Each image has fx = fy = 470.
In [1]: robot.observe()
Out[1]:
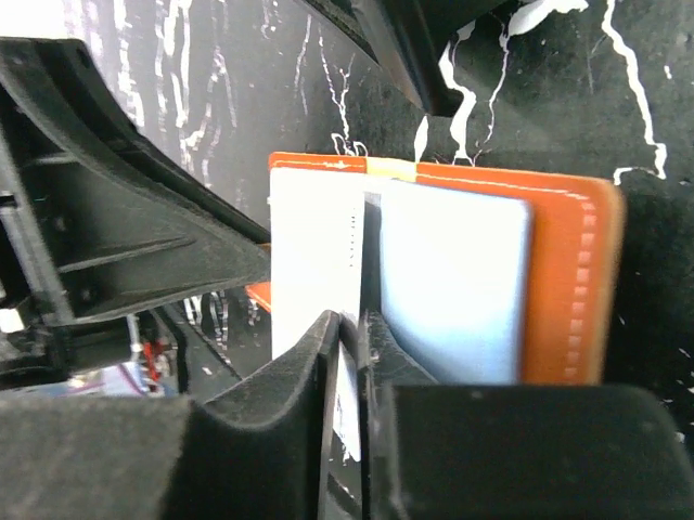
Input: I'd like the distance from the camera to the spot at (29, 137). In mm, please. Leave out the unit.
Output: 163
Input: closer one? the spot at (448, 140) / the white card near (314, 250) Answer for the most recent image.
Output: spot at (448, 140)
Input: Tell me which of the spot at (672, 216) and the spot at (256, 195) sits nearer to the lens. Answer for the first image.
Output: spot at (672, 216)
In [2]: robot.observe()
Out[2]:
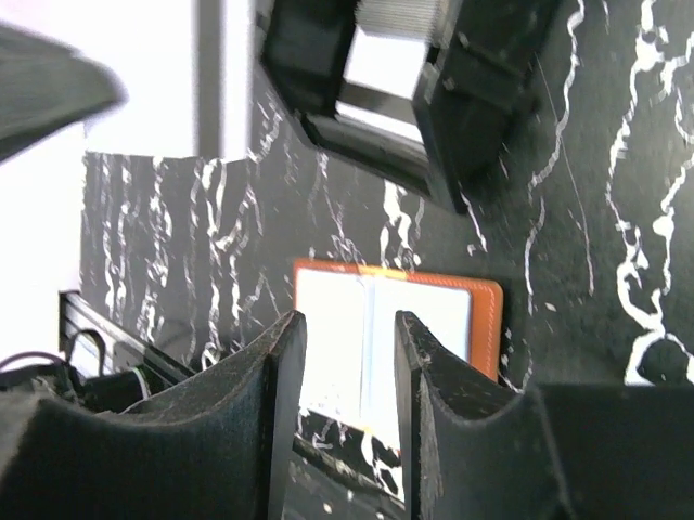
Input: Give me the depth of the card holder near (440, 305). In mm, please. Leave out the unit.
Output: 240
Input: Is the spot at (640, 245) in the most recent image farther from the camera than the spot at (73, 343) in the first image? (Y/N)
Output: N
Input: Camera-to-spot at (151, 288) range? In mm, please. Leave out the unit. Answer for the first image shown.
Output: 193
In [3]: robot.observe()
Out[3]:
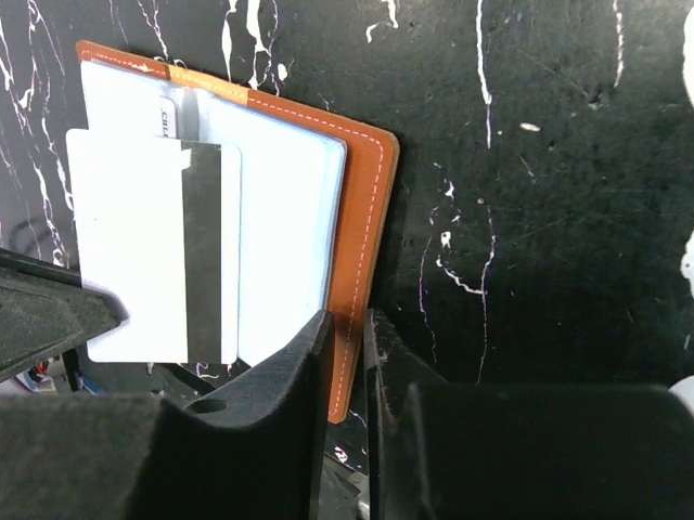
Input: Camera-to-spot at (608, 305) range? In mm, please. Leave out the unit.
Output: 105
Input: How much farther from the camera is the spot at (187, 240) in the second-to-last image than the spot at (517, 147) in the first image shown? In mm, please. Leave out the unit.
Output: 346
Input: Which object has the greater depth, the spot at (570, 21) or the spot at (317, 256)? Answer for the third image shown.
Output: spot at (317, 256)
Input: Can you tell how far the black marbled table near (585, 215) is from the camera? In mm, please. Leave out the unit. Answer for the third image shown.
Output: 103
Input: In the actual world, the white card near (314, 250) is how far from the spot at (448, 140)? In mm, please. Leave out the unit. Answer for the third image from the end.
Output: 57
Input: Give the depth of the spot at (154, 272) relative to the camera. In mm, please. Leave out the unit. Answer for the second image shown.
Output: 517
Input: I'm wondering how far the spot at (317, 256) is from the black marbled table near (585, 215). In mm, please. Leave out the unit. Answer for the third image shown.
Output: 77
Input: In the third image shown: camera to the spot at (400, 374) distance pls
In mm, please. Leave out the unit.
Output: 90
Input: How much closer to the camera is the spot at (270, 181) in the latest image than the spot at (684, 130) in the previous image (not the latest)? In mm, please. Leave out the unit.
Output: 23
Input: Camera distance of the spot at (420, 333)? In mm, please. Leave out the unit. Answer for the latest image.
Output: 143
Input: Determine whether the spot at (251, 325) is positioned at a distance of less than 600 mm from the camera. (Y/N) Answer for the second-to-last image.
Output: Y
